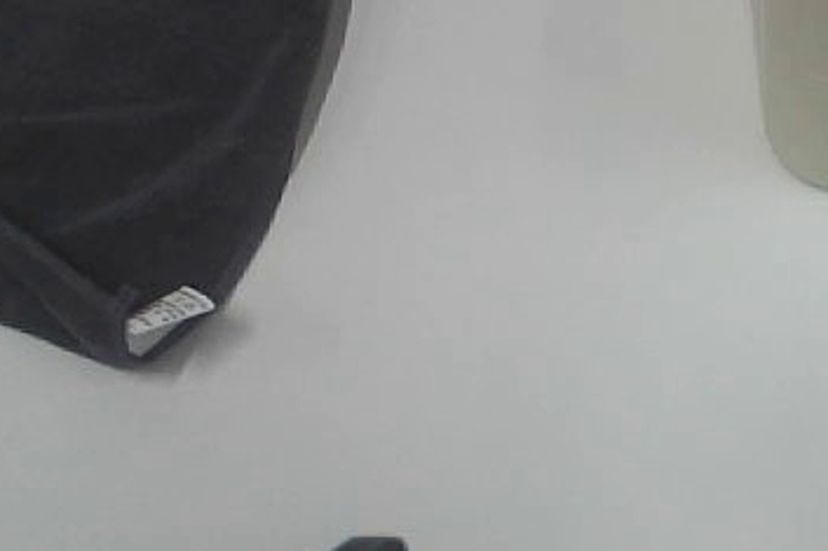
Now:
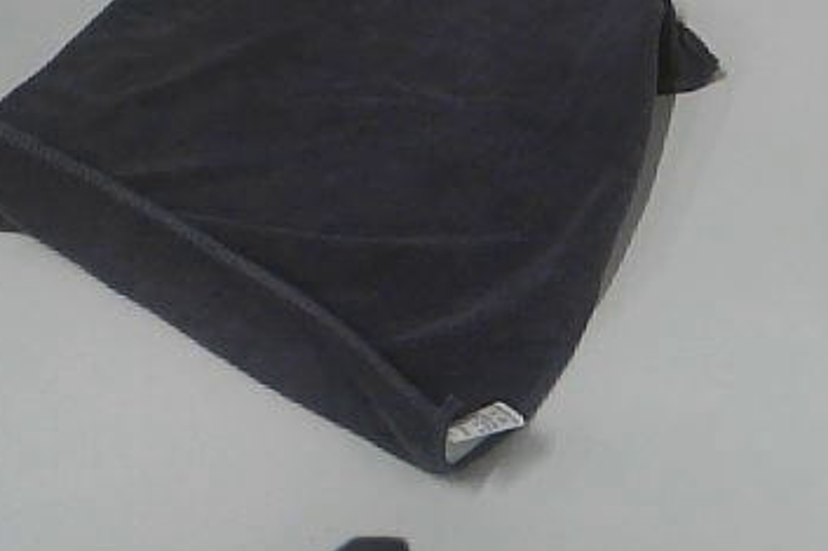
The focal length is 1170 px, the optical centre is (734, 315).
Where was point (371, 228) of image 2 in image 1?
[21, 105]
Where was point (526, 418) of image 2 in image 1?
[218, 301]
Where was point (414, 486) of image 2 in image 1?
[101, 381]
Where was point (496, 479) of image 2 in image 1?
[193, 367]
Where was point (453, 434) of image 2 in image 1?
[134, 326]
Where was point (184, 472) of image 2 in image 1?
out of view
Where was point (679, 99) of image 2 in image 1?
out of view
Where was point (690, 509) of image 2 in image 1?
[406, 378]
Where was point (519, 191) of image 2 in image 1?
[191, 52]
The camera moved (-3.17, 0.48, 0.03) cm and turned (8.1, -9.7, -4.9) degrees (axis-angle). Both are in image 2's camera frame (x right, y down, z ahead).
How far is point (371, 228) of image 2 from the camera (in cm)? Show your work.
Same point in image 1: (21, 105)
Lens distortion: too large to triangulate
Depth by eye ≈ 49.6 cm
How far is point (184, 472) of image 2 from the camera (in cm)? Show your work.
Same point in image 1: out of view, so can't triangulate
Depth by eye ≈ 42.9 cm
